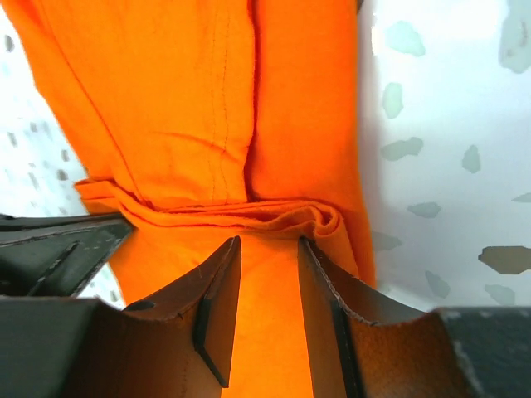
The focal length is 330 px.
Along the gripper's pointing direction, would the orange cloth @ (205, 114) lie beyond a 6.6 centimetres advance? Return JSON.
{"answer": false}
how far is the orange cloth off the gripper centerline, left or right in cm? Return JSON. Count right as positive.
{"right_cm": -2.8}
